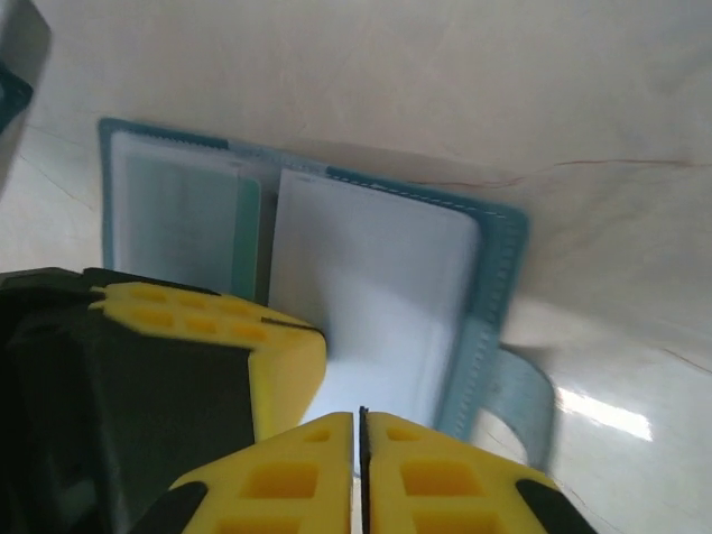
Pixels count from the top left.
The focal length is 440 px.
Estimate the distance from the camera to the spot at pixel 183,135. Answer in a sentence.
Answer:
Measured from the camera, the spot at pixel 183,135 is 15.6 centimetres away.
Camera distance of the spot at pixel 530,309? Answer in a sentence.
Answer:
Looking through the camera, the spot at pixel 530,309 is about 12.0 centimetres away.
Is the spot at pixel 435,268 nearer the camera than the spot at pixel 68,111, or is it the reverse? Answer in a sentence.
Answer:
When the spot at pixel 435,268 and the spot at pixel 68,111 are compared by distance to the camera, the closer is the spot at pixel 435,268.
